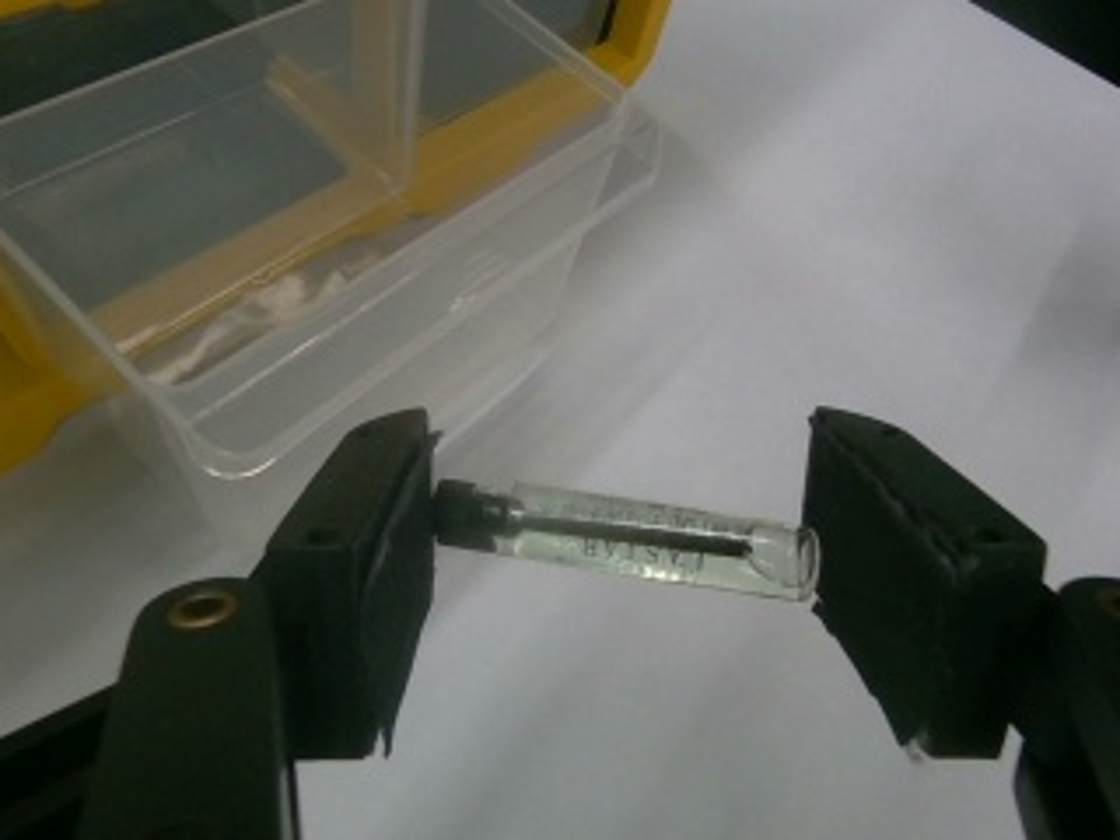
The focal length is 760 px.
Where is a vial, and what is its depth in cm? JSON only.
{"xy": [645, 537], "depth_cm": 8.7}
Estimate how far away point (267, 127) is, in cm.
18.0
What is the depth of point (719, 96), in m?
0.343
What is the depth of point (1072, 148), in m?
0.379
